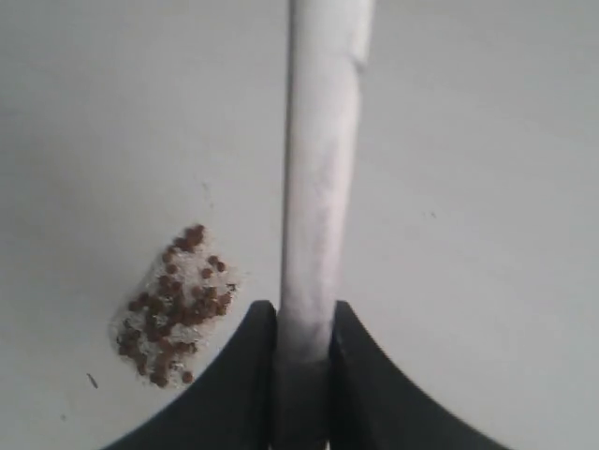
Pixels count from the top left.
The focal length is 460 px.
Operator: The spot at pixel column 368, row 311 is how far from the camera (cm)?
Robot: Its depth is about 31.4cm.
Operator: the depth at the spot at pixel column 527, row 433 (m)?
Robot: 0.271m.
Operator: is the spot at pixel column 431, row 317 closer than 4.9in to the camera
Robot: nope
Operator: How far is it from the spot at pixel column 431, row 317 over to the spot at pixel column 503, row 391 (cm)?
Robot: roughly 5.8cm
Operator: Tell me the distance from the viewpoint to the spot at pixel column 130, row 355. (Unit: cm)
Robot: It's roughly 33.8cm from the lens.
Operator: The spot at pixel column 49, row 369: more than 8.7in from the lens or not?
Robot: yep
